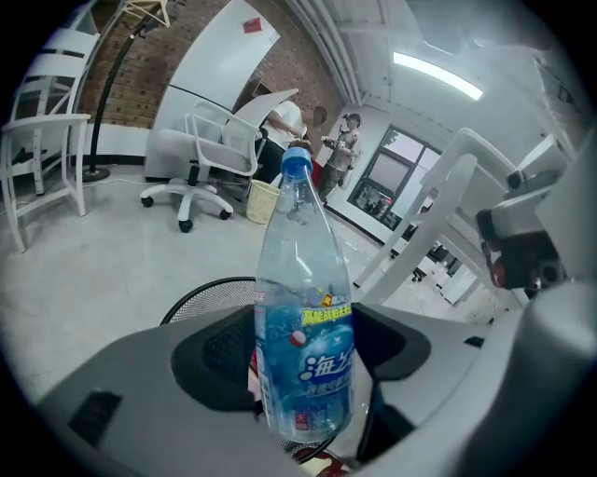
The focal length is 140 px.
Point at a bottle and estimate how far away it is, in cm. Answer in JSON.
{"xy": [303, 319], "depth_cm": 6.2}
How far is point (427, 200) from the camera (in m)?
2.416
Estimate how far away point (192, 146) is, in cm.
40.5
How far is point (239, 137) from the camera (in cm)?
66.9
